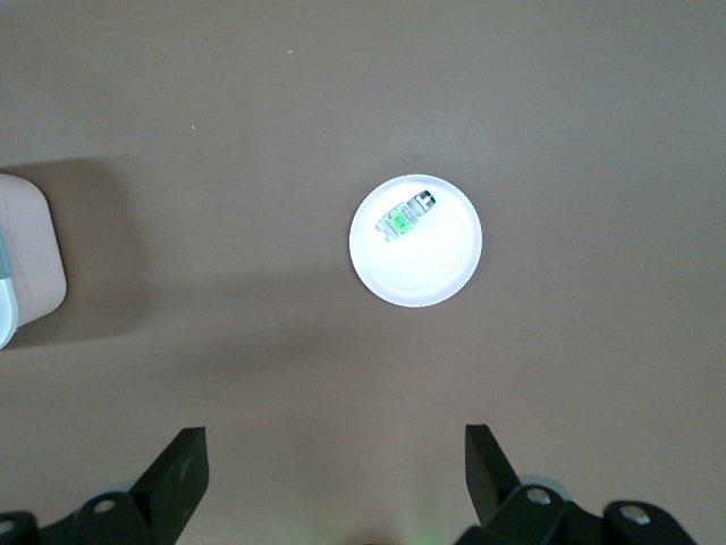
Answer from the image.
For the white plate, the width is 187 mm.
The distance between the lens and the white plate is 631 mm.
